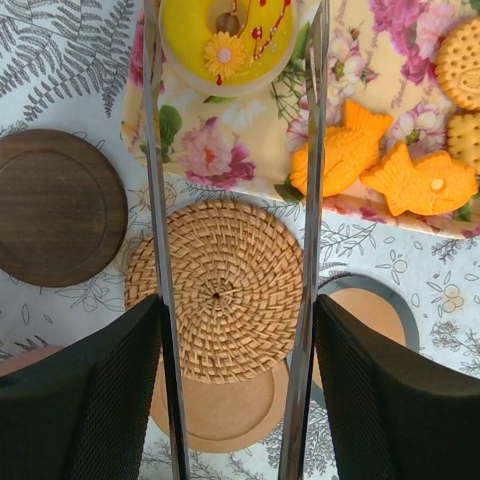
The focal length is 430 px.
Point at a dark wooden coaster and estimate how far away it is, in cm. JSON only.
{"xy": [47, 207], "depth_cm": 23.9}
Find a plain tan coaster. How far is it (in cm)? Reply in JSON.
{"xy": [225, 410], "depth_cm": 26.6}
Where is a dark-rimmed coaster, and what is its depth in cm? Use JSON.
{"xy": [371, 311], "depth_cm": 26.1}
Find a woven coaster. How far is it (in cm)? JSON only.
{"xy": [235, 290], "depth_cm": 24.6}
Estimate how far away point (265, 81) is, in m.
0.213
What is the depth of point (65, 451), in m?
0.066
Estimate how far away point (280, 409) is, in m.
0.267
